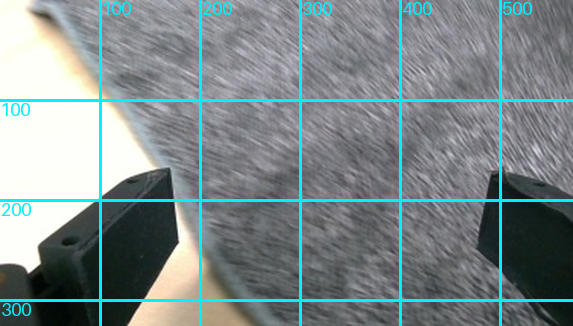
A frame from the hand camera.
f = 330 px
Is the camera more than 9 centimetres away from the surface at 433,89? Yes
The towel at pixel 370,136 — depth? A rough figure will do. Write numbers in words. Twelve centimetres
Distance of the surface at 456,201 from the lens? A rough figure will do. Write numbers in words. Eleven centimetres
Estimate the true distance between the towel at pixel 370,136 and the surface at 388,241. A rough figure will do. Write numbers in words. Four centimetres
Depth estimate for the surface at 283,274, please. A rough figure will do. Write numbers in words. Ten centimetres
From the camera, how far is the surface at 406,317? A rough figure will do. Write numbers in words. Nine centimetres
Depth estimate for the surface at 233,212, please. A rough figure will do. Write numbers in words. Twelve centimetres
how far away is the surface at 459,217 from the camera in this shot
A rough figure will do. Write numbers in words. Eleven centimetres
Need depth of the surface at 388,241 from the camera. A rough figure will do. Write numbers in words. Ten centimetres
